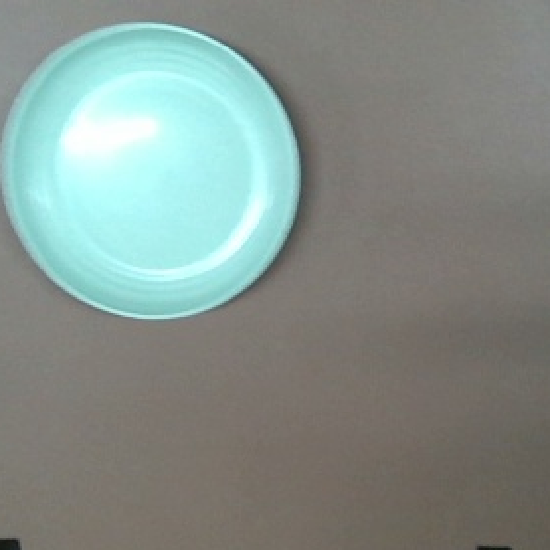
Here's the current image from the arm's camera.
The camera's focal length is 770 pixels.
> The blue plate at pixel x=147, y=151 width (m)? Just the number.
0.203
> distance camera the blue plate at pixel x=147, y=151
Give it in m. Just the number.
0.541
